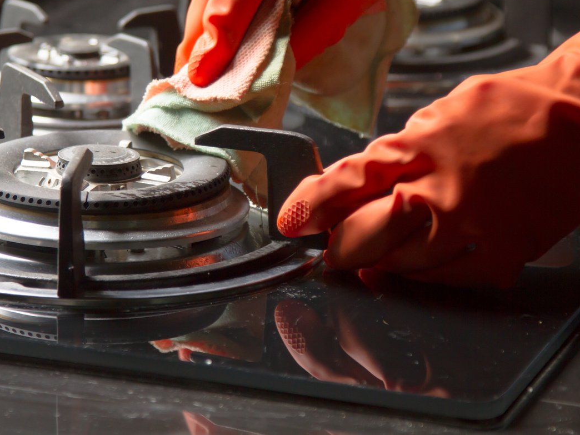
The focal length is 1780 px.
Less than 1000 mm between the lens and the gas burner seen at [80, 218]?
yes
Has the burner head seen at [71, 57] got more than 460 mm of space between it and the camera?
yes
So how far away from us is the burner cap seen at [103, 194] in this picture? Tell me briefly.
It's 859 mm away.
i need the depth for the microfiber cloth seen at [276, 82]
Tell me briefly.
Roughly 923 mm.
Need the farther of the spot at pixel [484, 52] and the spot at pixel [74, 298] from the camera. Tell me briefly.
I think the spot at pixel [484, 52].
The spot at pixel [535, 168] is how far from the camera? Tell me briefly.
Roughly 849 mm from the viewpoint.
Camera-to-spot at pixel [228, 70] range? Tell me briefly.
About 938 mm from the camera.
